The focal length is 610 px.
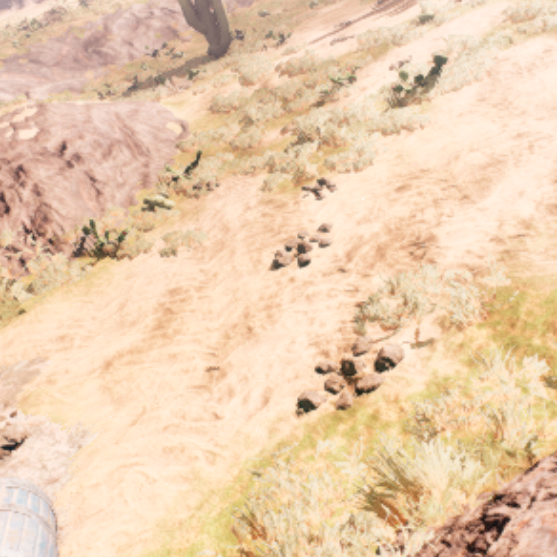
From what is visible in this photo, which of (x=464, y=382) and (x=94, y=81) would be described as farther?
(x=94, y=81)

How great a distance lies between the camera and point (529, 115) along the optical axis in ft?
23.7

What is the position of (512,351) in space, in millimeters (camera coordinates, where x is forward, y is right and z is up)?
(4073, 1510, -471)

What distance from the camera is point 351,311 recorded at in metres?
5.17

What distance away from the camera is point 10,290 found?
809 cm

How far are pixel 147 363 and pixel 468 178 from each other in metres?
3.78

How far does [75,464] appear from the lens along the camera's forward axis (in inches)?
181

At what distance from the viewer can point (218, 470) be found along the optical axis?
13.4ft

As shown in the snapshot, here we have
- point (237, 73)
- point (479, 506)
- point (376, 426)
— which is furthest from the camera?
point (237, 73)

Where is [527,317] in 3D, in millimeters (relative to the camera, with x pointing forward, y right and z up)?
(4310, 1704, -263)

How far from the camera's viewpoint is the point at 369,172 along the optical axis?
761 cm

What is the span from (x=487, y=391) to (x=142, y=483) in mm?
2339

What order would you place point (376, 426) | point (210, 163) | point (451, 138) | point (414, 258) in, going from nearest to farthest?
point (376, 426) < point (414, 258) < point (451, 138) < point (210, 163)

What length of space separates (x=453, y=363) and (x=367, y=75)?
8.88 m

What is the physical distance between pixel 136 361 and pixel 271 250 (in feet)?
6.41

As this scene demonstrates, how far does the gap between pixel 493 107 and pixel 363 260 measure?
342 centimetres

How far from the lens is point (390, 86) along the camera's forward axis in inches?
392

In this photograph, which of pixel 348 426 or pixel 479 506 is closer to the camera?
pixel 479 506

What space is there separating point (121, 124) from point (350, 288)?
8.10m

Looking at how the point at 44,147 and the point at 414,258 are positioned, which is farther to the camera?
the point at 44,147

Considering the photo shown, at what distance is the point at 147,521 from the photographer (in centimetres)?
385

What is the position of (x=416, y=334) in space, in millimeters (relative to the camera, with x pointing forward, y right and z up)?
(4530, 999, -404)

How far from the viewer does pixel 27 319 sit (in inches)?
293
